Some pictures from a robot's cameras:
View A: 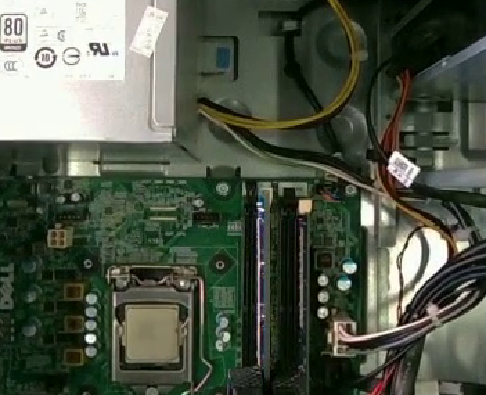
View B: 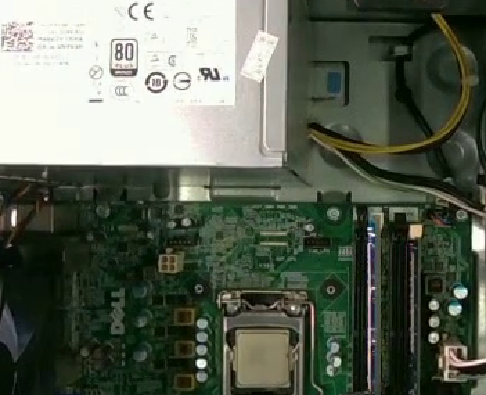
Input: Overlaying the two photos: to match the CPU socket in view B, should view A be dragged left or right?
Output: right
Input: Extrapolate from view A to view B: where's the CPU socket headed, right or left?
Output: right
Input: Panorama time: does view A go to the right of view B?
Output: yes
